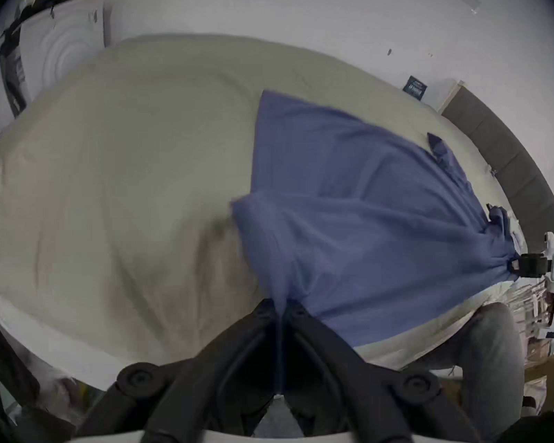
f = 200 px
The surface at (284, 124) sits 24.8 centimetres from the camera.
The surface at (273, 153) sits 21.6 centimetres from the camera.
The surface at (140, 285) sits 12.2 centimetres from the camera.
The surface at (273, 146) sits 22.2 centimetres from the camera.
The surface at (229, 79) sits 29.2 centimetres from the camera.
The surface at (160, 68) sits 28.1 centimetres from the camera.
